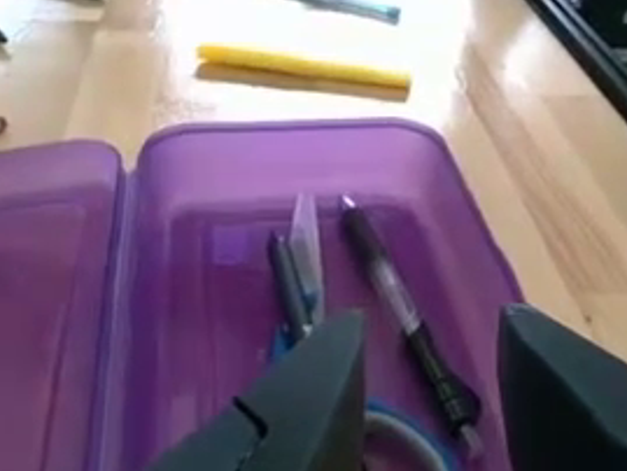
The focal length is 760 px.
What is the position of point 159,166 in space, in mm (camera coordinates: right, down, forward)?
(-69, -31, 342)

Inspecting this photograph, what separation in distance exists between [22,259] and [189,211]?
7.6cm

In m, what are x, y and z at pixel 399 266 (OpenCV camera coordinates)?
(0.038, 0.014, 0.336)

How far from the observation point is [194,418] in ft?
0.885

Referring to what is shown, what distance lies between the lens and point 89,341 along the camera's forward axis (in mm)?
295

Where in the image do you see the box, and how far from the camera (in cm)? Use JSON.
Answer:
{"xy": [425, 423], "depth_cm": 26.9}

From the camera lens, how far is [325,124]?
1.153 feet

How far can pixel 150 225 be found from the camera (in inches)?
13.37

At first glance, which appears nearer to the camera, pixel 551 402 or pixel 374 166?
pixel 551 402

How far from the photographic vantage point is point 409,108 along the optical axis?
17.83 inches

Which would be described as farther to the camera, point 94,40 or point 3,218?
point 94,40

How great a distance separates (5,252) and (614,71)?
1.311 ft

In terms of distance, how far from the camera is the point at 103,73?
1.530 ft

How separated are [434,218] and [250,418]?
0.291 metres

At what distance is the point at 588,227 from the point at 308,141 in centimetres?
14.5

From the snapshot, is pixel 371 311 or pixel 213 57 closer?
pixel 371 311

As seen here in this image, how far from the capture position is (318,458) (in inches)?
2.55

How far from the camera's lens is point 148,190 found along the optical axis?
34.0 centimetres
